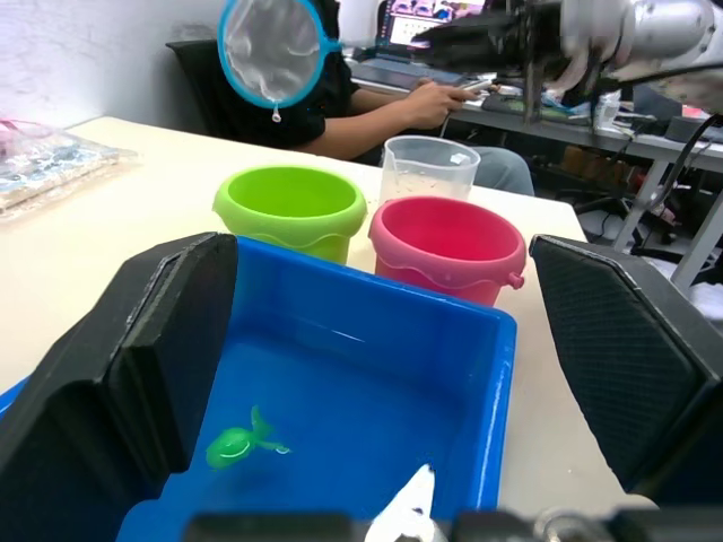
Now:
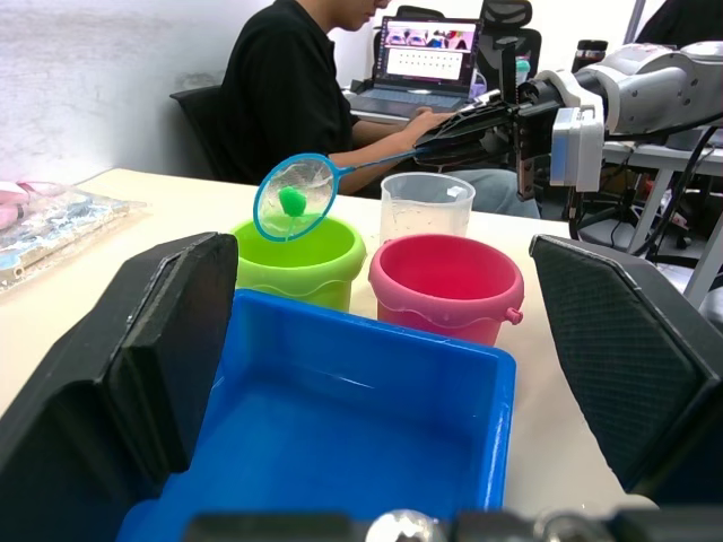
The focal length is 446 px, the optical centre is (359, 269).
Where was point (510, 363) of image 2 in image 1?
[511, 323]
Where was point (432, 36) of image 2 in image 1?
[439, 6]
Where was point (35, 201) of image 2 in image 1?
[19, 141]
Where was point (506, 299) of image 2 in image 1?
[508, 264]
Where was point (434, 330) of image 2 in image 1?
[434, 289]
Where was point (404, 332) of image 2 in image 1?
[405, 288]
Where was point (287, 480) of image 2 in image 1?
[278, 429]
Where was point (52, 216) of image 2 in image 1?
[37, 157]
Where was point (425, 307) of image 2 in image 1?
[427, 265]
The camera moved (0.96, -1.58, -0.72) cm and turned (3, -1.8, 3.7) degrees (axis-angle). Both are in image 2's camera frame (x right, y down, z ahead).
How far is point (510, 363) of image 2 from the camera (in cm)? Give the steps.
Same point in image 1: (511, 323)
Lens distortion: small
Corrected for the turn = (511, 323) rotated by (-3, 1.8, -3.7) degrees = (532, 337)
Shift in y = 337 - 363 = -26 px
Pixels from centre = 337 - 269 = 68 px
Depth = (focal length × move down - pixels from centre × move ahead) / shift = (446 × (-1.58) - 68 × (-0.72)) / (-26) = (-704.68 - (-48.96)) / (-26) = -655.72 / (-26) = 25.2 cm
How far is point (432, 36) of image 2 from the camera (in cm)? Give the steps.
Same point in image 1: (439, 6)
Lens distortion: small
Corrected for the turn = (439, 6) rotated by (-3, 1.8, -3.7) degrees = (435, 30)
Shift in y = 30 - 36 = -6 px, too small to triangulate
Estimated depth ≈ 149.5 cm
